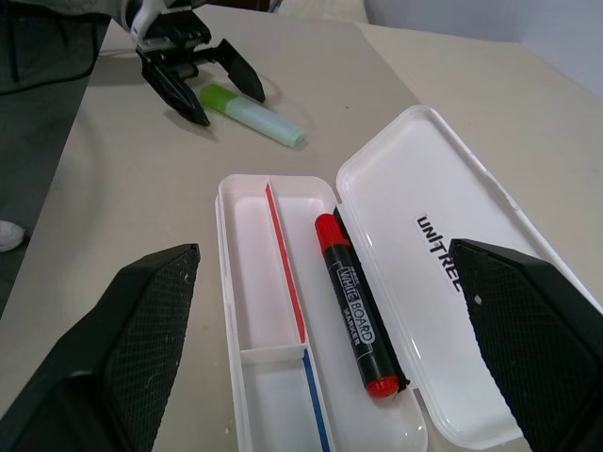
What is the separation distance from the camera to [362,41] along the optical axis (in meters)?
0.556

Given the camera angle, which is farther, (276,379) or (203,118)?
(203,118)

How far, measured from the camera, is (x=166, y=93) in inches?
12.84

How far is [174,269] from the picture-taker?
8.4 cm

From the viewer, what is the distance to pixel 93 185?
0.269 metres

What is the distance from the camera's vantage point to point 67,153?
0.286 metres

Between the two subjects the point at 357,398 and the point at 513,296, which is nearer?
the point at 513,296

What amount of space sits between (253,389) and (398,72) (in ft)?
1.470

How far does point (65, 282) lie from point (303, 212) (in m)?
0.164

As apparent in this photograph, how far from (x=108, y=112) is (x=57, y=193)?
0.105 meters

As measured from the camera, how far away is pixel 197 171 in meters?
0.294

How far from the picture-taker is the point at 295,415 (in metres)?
0.188

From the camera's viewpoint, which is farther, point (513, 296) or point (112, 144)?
point (112, 144)

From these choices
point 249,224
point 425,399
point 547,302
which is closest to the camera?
point 547,302

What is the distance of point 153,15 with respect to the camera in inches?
11.90

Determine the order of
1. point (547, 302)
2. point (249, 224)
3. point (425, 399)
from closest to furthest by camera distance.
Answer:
point (547, 302) < point (425, 399) < point (249, 224)

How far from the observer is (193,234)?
25.5 cm

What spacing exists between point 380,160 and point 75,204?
0.215m

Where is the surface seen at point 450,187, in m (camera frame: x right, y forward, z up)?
(0.091, 0.219, 0.023)

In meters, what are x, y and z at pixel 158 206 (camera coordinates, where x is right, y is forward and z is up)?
(-0.098, 0.264, 0.014)

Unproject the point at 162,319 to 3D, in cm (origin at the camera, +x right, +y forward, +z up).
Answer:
(-2.7, 7.5, -1.9)

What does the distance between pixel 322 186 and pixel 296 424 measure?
0.558ft

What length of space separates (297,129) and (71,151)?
0.610 feet
